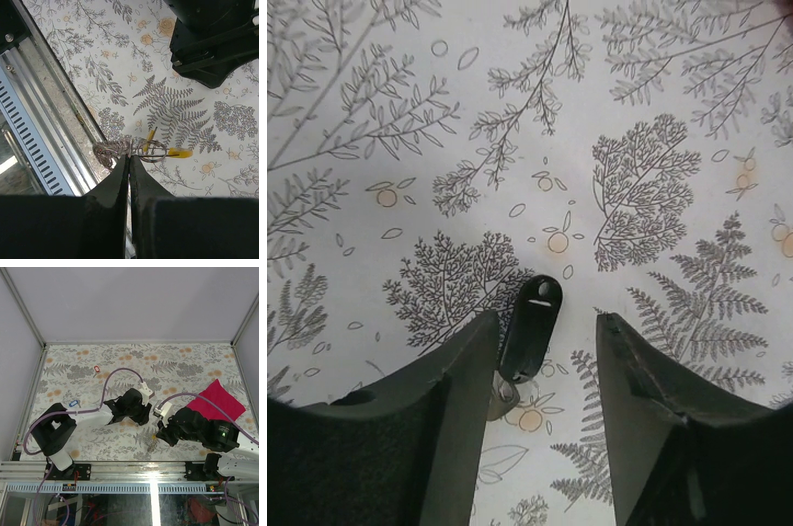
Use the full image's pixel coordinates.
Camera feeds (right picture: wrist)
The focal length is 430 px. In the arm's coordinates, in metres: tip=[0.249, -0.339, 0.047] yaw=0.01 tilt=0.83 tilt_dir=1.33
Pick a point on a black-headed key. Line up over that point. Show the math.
Black-headed key: pixel (531, 325)
Where the gripper would land: (527, 308)
Offset right in the picture ≈ 0.002 m
Offset up in the picture ≈ -0.007 m
Picture right, in the arm's axes = (cos(yaw), sin(yaw)) = (cos(0.01), sin(0.01)) = (1.000, 0.010)
Picture up, in the arm's axes = (-sin(yaw), cos(yaw)) = (-0.010, 1.000)
Move = offset right * picture right + offset up * picture up = 0.002 * (1.000, 0.010) + (-0.007) * (-0.010, 1.000) = (0.002, -0.007) m
Goal = tip + move = (0.249, -0.339) + (0.002, -0.007) = (0.251, -0.346) m
Distance to move = sqrt(0.002^2 + (-0.007)^2) = 0.007 m
Already lined up (within 0.02 m)? 0.007 < 0.02, so yes
